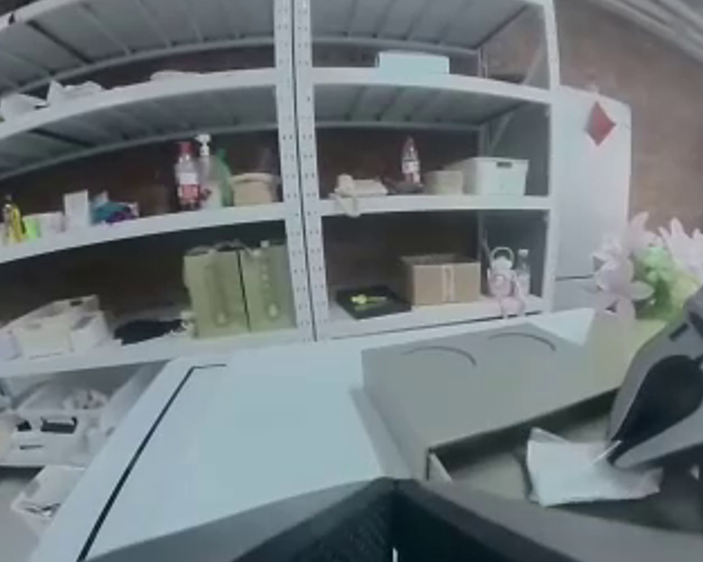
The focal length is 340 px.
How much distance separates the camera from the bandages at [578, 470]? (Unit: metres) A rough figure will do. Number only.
0.19
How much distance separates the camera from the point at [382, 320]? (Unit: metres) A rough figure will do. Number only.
1.20
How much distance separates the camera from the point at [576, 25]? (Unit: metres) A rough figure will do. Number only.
1.74
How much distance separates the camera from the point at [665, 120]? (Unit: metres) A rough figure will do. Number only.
1.98
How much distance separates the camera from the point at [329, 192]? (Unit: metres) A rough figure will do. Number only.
1.71
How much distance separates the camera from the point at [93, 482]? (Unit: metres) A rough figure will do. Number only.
0.24
